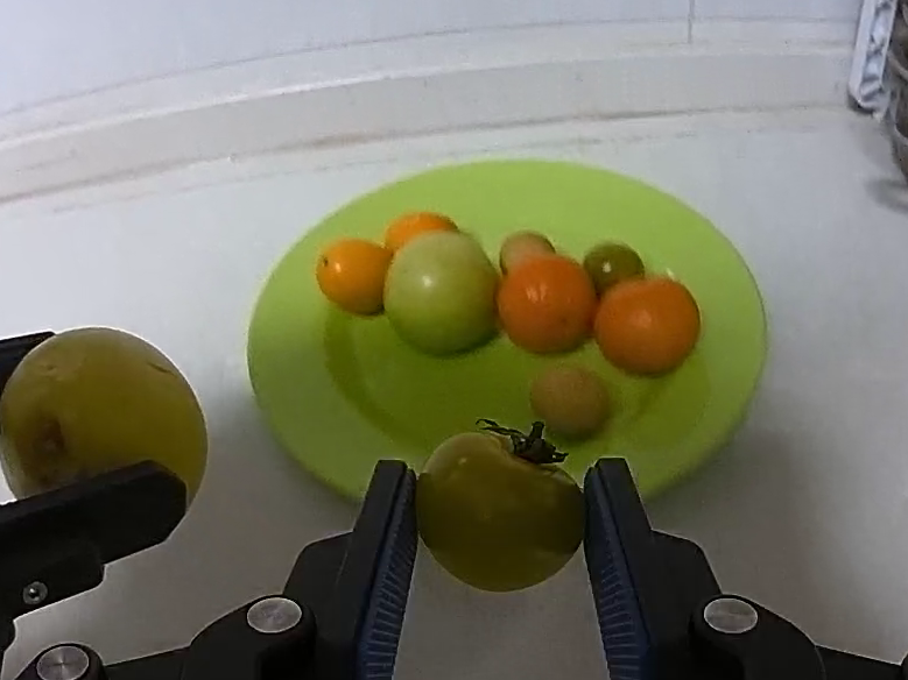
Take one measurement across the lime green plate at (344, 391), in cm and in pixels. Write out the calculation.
Actual span ≈ 21.9 cm
Opposite edges: (249, 332), (764, 325)
Span in pixels = sqrt((764 - 249)^2 + (332 - 325)^2) = 515 px
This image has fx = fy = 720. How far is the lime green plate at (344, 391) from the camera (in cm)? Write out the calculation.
Depth = focal length * actual span / span in pixels = 720 * 21.9 / 515 = 30.6 cm
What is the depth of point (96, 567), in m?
0.108
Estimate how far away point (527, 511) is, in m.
0.109
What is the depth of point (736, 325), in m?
0.288
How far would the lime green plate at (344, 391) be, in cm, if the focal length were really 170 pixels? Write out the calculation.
Depth = focal length * actual span / span in pixels = 170 * 21.9 / 515 = 7.2 cm
